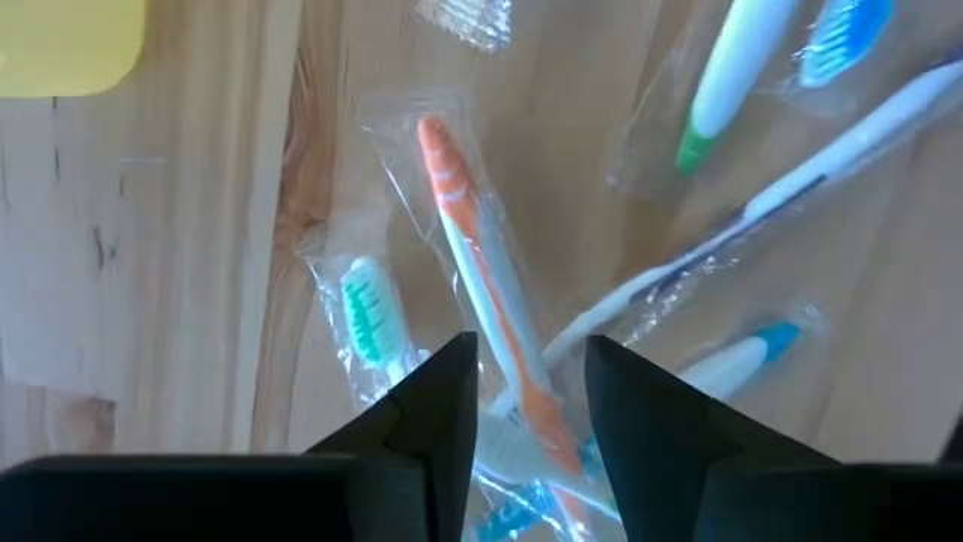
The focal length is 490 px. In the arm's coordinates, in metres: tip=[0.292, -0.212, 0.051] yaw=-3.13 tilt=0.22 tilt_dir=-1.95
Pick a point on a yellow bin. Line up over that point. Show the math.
Yellow bin: pixel (71, 39)
Spot straight below the gripper: (510, 324)
Error right in the image ≈ -0.117 m
Error up in the image ≈ 0.079 m
Image right, in the arm's axes = (cos(yaw), sin(yaw)) = (cos(-3.13), sin(-3.13)) = (-1.000, -0.012)
Image up, in the arm's axes = (-sin(yaw), cos(yaw)) = (0.012, -1.000)
Move = error right * image right + error up * image up = -0.117 * (-1.000, -0.012) + 0.079 * (0.012, -1.000) = (0.118, -0.078) m
New position = tip + move = (0.292, -0.212) + (0.118, -0.078) = (0.410, -0.290) m
Length of the move = sqrt(0.118^2 + (-0.078)^2) = 0.141 m
Lined up to begin with (within 0.02 m)? 0.141 >= 0.02, so no
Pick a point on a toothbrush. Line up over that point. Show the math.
Toothbrush: pixel (744, 50)
Spot straight below the gripper: (510, 324)
Error right in the image ≈ 0.063 m
Error up in the image ≈ 0.075 m
Image right, in the arm's axes = (cos(yaw), sin(yaw)) = (cos(-3.13), sin(-3.13)) = (-1.000, -0.012)
Image up, in the arm's axes = (-sin(yaw), cos(yaw)) = (0.012, -1.000)
Move = error right * image right + error up * image up = 0.063 * (-1.000, -0.012) + 0.075 * (0.012, -1.000) = (-0.062, -0.076) m
New position = tip + move = (0.292, -0.212) + (-0.062, -0.076) = (0.230, -0.288) m
Length of the move = sqrt((-0.062)^2 + (-0.076)^2) = 0.098 m
Lined up to begin with (within 0.02 m)? 0.098 >= 0.02, so no
